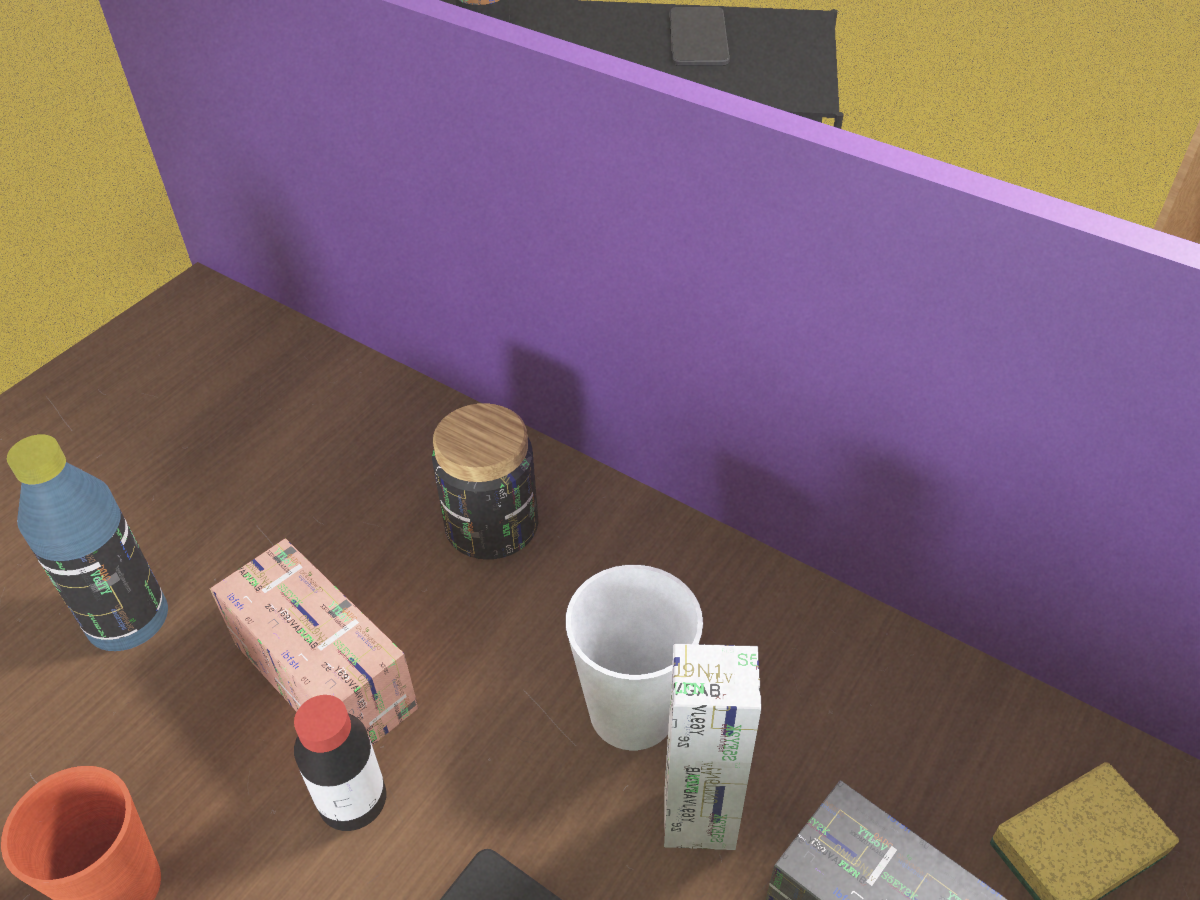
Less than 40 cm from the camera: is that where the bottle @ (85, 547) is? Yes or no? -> No
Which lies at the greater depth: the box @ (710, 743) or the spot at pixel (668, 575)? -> The spot at pixel (668, 575)
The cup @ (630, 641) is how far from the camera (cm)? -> Approximately 74.2 cm
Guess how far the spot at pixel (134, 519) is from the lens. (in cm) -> Approximately 87.2 cm
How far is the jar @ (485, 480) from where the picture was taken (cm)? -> Approximately 77.2 cm
